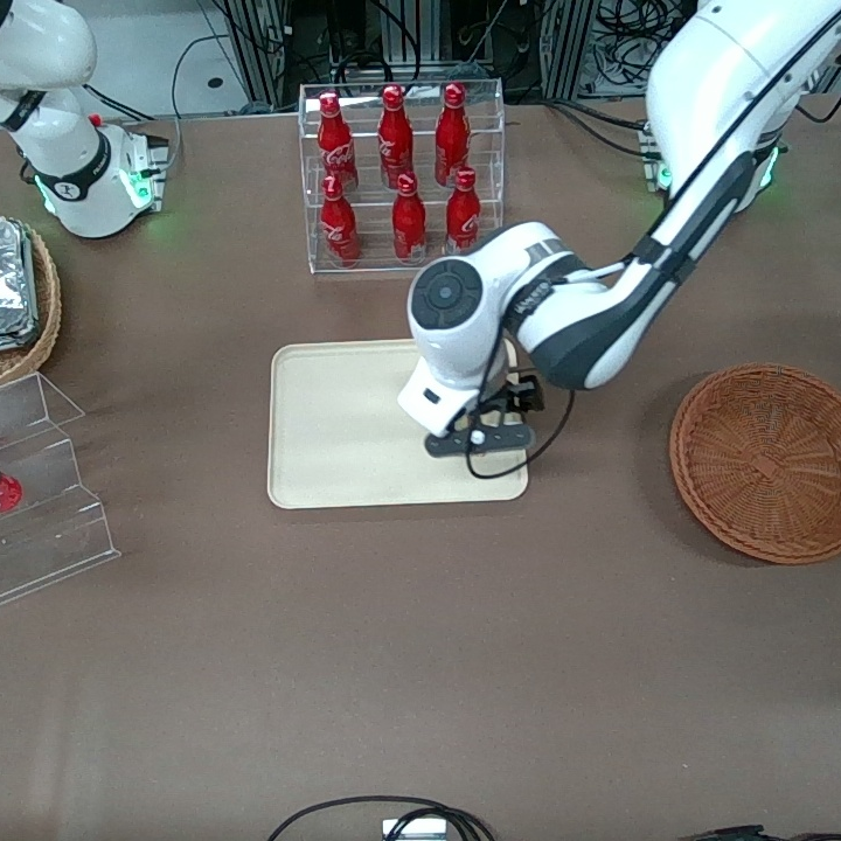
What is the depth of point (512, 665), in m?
1.011
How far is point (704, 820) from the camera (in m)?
0.931
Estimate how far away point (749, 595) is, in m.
1.030
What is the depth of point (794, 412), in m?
1.108
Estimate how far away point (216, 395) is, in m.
1.181
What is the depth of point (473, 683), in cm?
100.3
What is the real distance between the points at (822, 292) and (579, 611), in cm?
63.9
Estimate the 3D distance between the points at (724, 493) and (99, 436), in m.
0.910
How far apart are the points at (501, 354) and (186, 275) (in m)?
0.691
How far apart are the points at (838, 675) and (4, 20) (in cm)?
131.0
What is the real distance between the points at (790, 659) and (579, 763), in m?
0.306
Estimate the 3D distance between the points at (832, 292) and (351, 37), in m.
1.459
